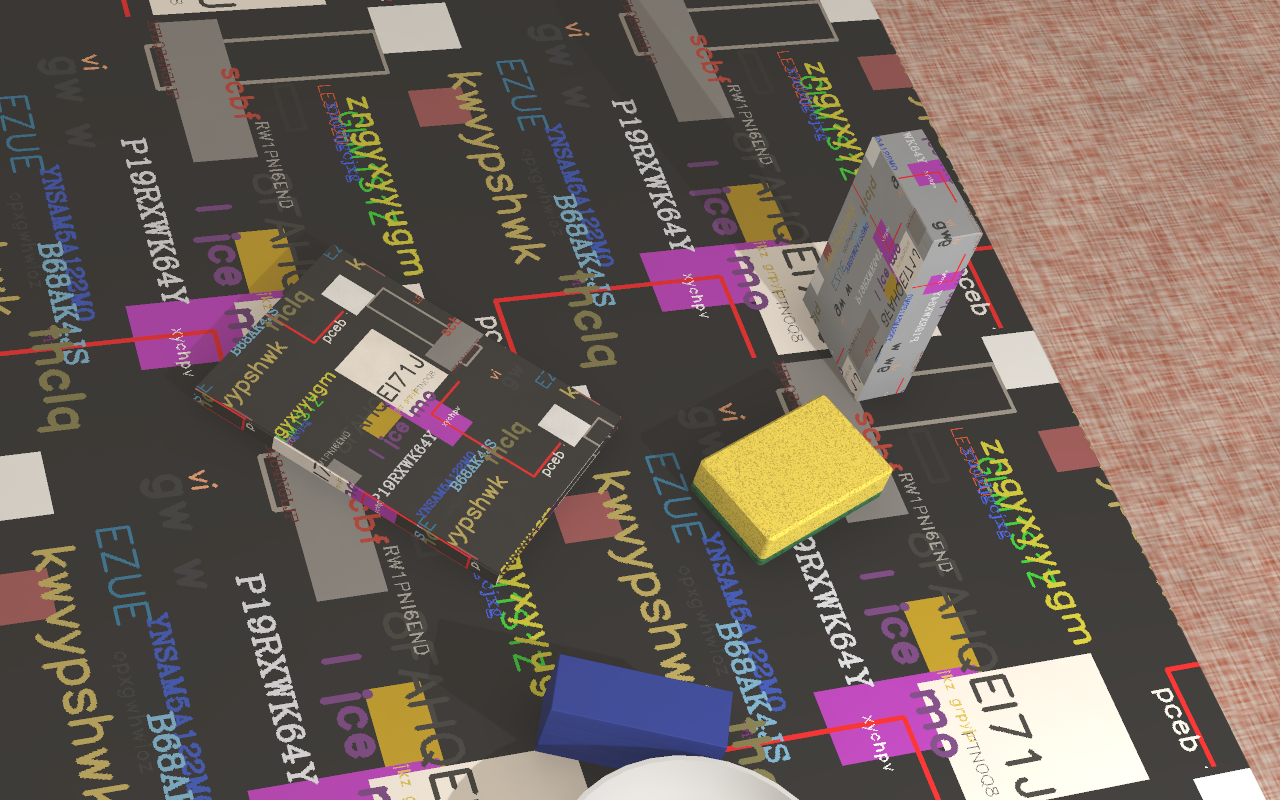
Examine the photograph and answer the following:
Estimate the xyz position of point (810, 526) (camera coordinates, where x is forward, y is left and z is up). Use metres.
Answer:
(1.605, -0.108, -0.080)

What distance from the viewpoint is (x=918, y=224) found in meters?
1.58

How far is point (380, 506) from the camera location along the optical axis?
1552 mm

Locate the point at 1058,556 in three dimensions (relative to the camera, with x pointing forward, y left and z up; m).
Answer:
(1.658, -0.274, -0.103)

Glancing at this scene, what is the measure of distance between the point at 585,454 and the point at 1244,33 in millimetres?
1686

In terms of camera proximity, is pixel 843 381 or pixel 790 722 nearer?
pixel 790 722

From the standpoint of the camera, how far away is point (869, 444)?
64.54 inches

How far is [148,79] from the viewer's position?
1.73 m

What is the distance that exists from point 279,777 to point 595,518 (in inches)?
10.84

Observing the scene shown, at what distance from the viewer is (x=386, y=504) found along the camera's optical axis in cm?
154.9

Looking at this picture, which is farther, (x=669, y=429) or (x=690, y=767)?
(x=669, y=429)

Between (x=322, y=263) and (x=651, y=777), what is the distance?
0.42 metres

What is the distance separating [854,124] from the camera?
1.86 meters

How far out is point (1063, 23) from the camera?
2971 millimetres

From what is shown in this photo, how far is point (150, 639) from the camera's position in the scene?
4.821 feet

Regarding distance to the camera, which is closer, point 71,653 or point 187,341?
point 71,653

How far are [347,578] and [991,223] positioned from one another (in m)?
1.37
